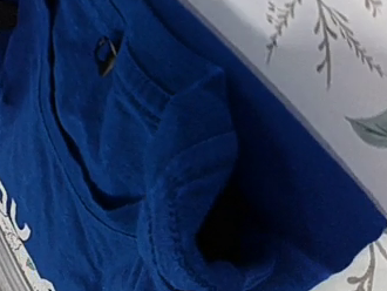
**How far is the surface at (272, 178) from me, looking through this camera? Report lengths in millimeters.**
126

**What distance separates the blue shirt at (214, 225) from the camera? Report lengths in millimeters.**
129

**depth of the surface at (96, 115)
Report lengths in millimeters.**
177

